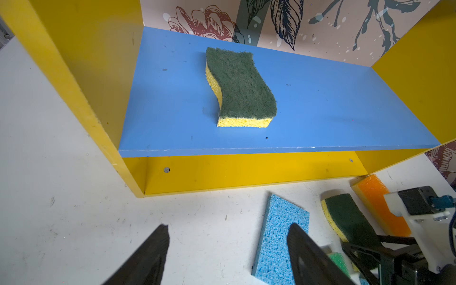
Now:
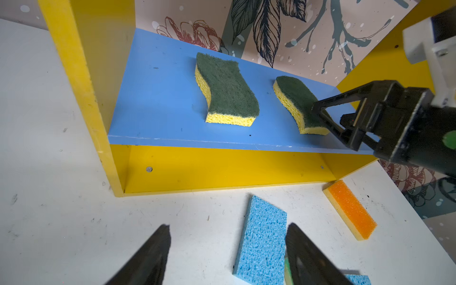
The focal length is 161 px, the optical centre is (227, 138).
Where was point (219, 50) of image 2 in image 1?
[234, 37]
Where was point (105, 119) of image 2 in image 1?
[114, 135]
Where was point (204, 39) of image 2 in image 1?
[217, 26]
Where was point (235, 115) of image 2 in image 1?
[249, 117]
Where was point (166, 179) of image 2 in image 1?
[183, 179]
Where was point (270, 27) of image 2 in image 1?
[290, 2]
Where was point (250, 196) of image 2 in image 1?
[269, 194]
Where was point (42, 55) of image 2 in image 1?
hidden
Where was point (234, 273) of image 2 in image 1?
[252, 274]
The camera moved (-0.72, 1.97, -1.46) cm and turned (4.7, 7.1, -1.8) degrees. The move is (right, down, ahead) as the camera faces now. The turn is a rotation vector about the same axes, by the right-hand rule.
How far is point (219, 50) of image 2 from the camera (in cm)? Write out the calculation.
Same point in image 1: (234, 37)
Lens distortion: small, but non-square pixels can throw off triangulation
Estimated depth ≈ 53.3 cm
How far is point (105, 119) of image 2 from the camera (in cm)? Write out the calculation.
Same point in image 1: (114, 135)
Lens distortion: small
Without the rotation = (114, 135) rotated by (-4.7, -7.1, 1.8) degrees = (81, 144)
Parallax in y = 144 - 119 = 25 px
Pixels from centre = 144 - 138 = 6 px
Depth = (focal length × move down - pixels from centre × move ahead) / parallax = (161 × 1.97 - 6 × (-1.46)) / 25 = (317.17 - (-8.76)) / 25 = 325.93 / 25 = 13.0 cm
